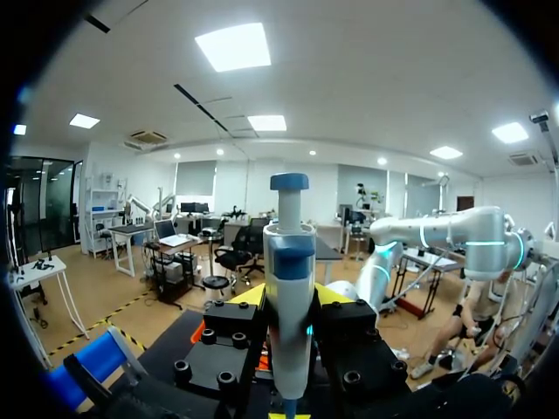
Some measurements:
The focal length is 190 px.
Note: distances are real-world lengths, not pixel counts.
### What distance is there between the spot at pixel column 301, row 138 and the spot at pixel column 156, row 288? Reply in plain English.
It comes to 375 cm.

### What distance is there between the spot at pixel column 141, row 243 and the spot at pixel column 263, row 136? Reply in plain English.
It comes to 420 cm.

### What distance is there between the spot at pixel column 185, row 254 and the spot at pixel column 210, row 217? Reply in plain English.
It comes to 234 cm.

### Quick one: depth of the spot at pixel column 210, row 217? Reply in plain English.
I'd estimate 501 cm.

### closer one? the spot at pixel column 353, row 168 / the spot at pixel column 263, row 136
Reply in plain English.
The spot at pixel column 263, row 136, it seems.

